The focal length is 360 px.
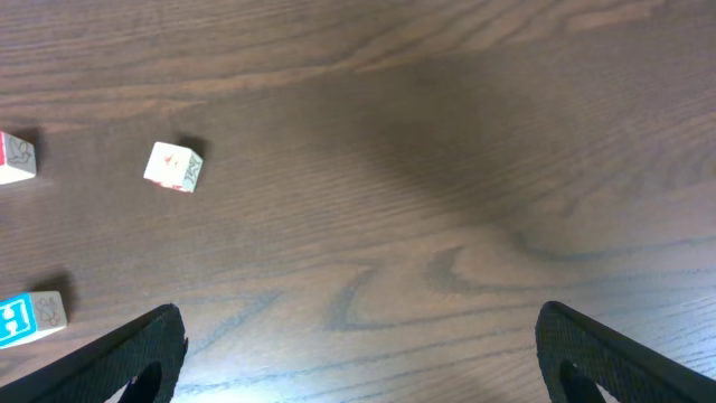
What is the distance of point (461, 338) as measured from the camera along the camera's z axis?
0.30 metres

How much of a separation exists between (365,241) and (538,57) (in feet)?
0.84

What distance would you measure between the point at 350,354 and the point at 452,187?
167 mm

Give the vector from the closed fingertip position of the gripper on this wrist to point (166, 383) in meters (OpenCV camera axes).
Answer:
(-0.046, 0.011, -0.006)

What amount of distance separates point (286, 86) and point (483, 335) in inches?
11.00

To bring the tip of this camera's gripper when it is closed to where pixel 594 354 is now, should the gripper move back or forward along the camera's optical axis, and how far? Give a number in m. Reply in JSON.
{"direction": "back", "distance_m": 0.024}

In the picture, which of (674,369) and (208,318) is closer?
(674,369)

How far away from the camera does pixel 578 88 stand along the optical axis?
35.8 cm

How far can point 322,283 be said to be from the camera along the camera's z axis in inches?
11.91

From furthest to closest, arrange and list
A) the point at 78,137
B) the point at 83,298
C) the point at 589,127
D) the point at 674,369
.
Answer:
the point at 589,127 → the point at 78,137 → the point at 83,298 → the point at 674,369

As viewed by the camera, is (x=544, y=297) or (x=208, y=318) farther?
(x=544, y=297)

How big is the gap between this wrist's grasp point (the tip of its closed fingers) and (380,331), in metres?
0.22

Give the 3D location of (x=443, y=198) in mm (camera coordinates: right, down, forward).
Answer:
(79, -1, 325)

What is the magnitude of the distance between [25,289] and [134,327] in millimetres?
299

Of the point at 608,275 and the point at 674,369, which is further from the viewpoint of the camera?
the point at 608,275

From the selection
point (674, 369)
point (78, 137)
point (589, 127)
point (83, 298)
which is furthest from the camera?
point (589, 127)

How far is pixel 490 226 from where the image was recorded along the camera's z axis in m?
0.32

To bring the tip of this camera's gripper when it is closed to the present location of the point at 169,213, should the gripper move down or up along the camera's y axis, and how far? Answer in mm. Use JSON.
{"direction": "up", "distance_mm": 24}

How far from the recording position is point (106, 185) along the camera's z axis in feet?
1.00

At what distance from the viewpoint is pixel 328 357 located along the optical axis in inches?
11.47

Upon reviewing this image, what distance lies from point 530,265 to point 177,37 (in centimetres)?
38.5

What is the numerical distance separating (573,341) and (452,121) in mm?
286

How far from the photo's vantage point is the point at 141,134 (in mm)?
317

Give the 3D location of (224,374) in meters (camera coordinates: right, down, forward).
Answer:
(-0.102, 0.137, 0.283)

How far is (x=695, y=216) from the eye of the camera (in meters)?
0.34

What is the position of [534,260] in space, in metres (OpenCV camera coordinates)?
(0.159, 0.053, 0.320)

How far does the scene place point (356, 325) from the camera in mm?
298
